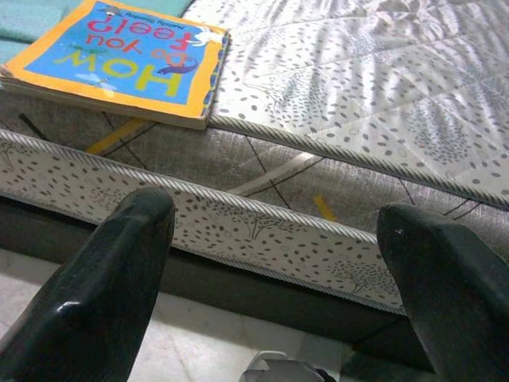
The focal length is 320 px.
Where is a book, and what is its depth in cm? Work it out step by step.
Location: (115, 57)
Opposite edges: (36, 40), (217, 80)
Span in pixels = √((217 − 36)² + (80 − 40)²) = 185 px
True span ≈ 17.2 cm
Depth = focal length × true span / span in pixels = 320 × 17.2 / 185 = 29.8 cm
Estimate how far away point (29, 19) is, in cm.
33.6
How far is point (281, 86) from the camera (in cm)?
34.5
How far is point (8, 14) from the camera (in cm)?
33.6
